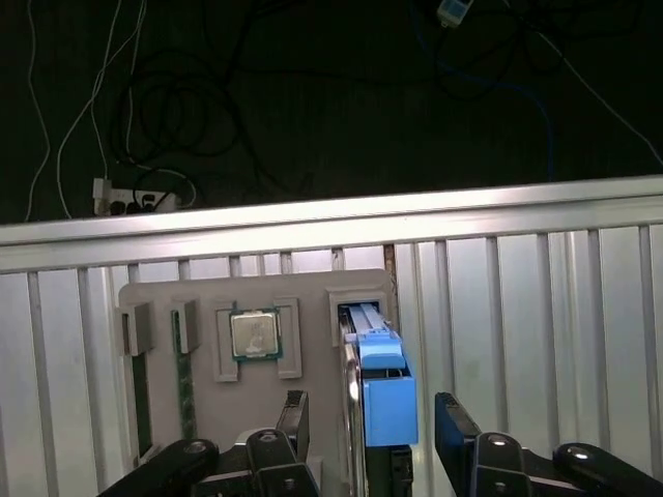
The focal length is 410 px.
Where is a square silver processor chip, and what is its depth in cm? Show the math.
Pixel: (254, 330)
Edges: (253, 311), (256, 358)
Apparent size = √((256 − 253)² + (358 − 311)²) = 47 px
Physical size ≈ 3.5 cm
Distance = focal length × physical size / apparent size = 410 × 3.5 / 47 = 30.5 cm
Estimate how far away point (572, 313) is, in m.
0.317
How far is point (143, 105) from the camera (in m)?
1.137
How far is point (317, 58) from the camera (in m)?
1.129
